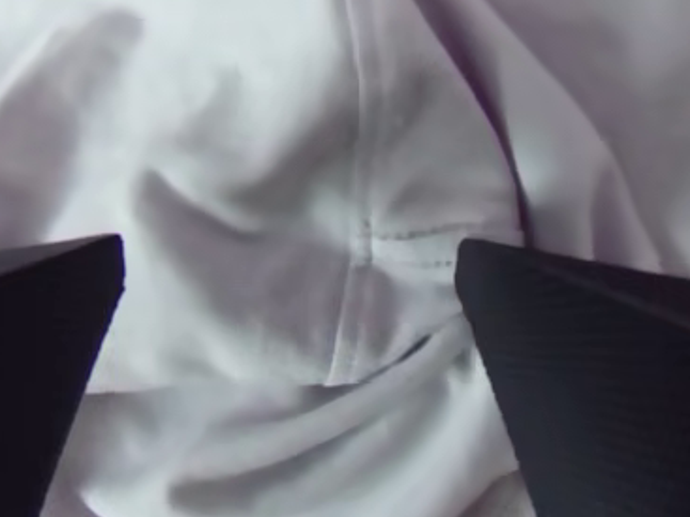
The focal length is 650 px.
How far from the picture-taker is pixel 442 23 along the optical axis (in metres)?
0.106

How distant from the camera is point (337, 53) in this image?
0.330 ft

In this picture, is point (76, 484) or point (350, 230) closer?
point (350, 230)

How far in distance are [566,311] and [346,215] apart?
0.150ft

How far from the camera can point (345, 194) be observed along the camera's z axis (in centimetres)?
11.3

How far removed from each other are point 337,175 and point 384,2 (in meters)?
0.031

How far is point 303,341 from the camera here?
121 mm

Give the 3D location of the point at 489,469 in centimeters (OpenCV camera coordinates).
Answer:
(2.9, 4.4, 12.6)

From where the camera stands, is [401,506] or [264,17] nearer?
[264,17]

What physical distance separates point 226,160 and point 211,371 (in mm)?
43

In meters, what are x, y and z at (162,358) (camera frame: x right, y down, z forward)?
(-0.036, 0.021, 0.126)

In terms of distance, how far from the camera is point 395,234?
0.114 m

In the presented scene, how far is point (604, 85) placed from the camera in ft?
0.389

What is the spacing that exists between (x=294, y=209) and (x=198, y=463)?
0.060 m

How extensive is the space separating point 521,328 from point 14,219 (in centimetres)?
11.6

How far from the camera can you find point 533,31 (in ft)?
0.396

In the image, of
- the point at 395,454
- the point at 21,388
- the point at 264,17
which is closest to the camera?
the point at 21,388

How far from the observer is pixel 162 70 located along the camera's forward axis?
12.0 cm

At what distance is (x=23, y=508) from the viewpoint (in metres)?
0.082

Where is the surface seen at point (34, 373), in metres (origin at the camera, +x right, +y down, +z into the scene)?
(-0.042, 0.018, 0.083)

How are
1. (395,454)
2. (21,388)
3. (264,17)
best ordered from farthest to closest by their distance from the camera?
(395,454) → (264,17) → (21,388)

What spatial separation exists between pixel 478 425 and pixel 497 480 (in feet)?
0.065

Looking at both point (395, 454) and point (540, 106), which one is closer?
point (540, 106)
